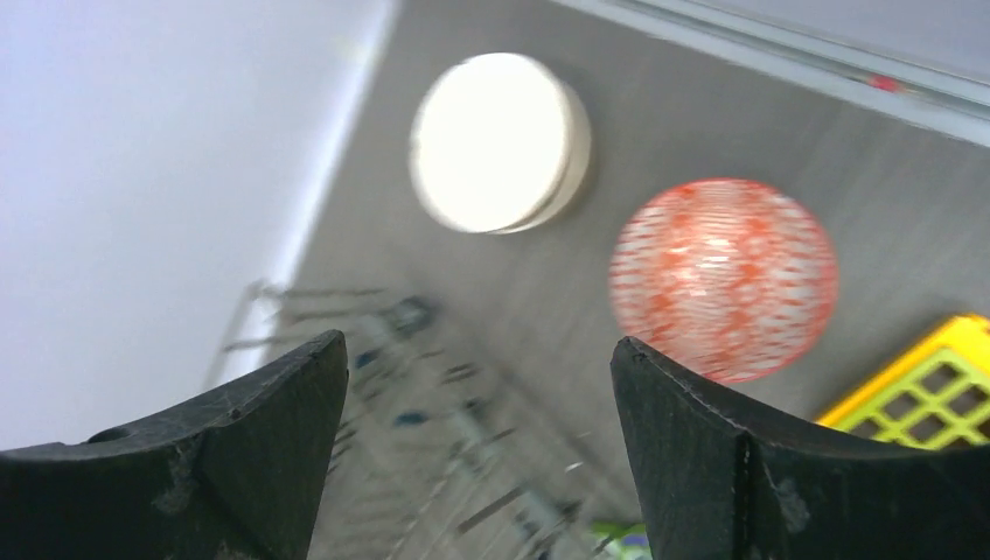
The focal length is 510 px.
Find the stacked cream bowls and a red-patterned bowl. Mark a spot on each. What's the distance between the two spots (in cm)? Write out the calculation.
Stacked cream bowls: at (495, 140), depth ≈ 32.9 cm
Red-patterned bowl: at (724, 274), depth ≈ 28.8 cm
Offset across the image ≈ 15.7 cm
Depth offset = 32.9 - 28.8 = 4.1 cm
Straight-line distance = √(offset across the image² + depth offset²) = √(15.7² + 4.1²) = 16.2 cm
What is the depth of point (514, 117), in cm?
31.9
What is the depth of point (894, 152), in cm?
28.4
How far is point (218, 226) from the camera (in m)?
0.521
